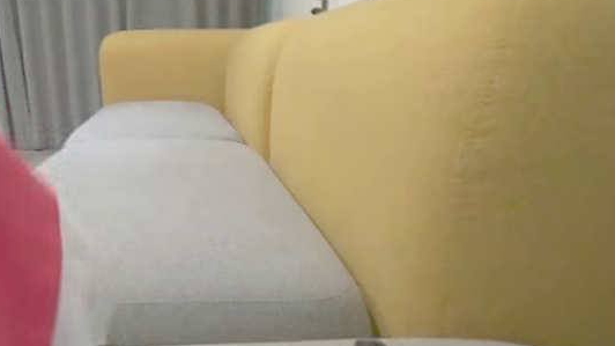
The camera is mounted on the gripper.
the depth at the yellow sofa backrest at pixel (505, 144)? A rough figure will do. Don't use digits. Fifty-seven centimetres.
What is the distance between pixel (119, 65) and the yellow sofa backrest at pixel (505, 144), measured point to point? A rough figure will do. Don't use digits. Two hundred sixty-six centimetres.
Tell me if pixel (162, 133) is farther away than pixel (171, 45). Write 1 for yes and 0 for no. 0
How far is it from pixel (341, 38) over to pixel (326, 5)? A rough figure will do. Don't use digits. One hundred thirty-seven centimetres.
I need the actual distance from pixel (162, 133) to pixel (352, 96), not the on-screen one. A rough figure will do. Don't use digits. Ninety-six centimetres.
What is the distance between the camera and pixel (326, 5)? A rough figure will do. Don't use digits. Two hundred thirty-three centimetres.
